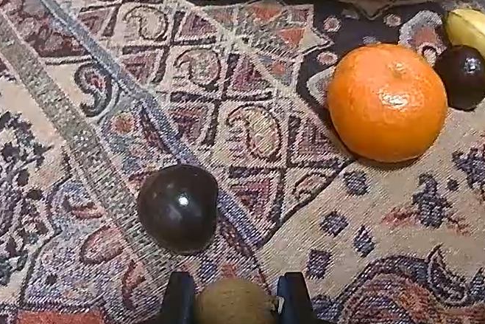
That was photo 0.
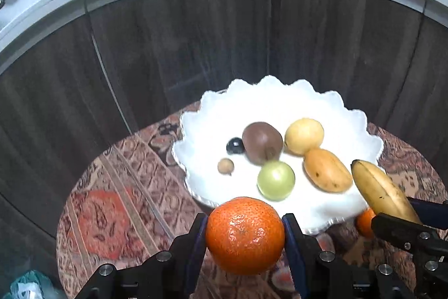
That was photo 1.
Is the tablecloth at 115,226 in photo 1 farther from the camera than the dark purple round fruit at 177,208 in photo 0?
yes
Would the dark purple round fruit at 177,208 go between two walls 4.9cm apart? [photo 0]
yes
